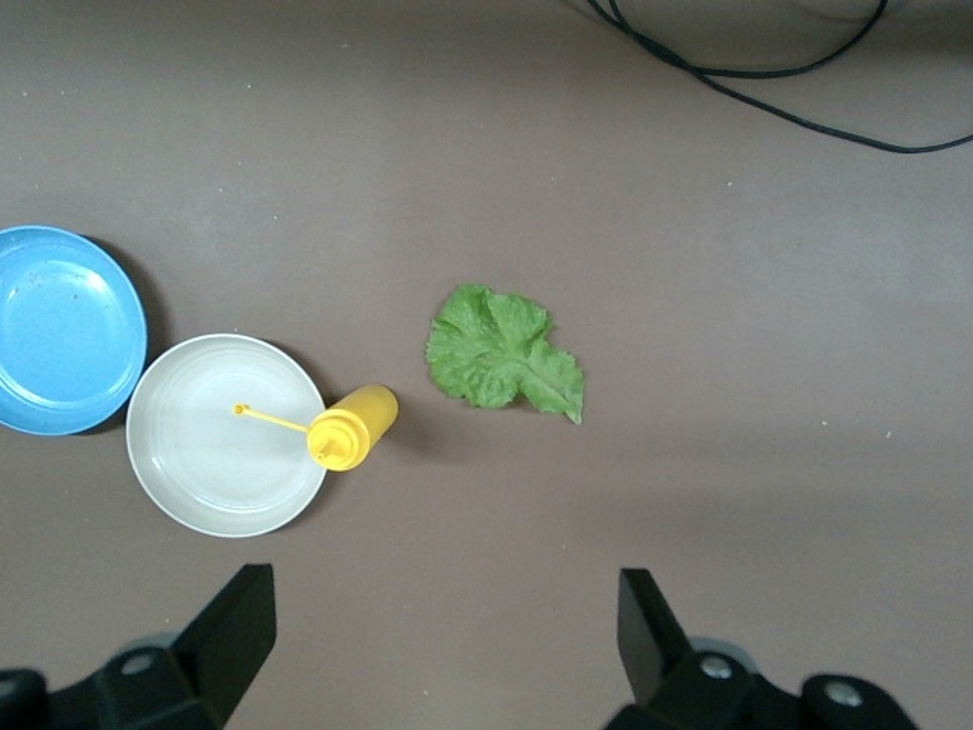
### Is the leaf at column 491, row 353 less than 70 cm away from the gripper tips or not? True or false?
true

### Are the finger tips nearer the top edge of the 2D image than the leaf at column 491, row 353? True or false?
false

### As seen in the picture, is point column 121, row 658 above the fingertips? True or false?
false

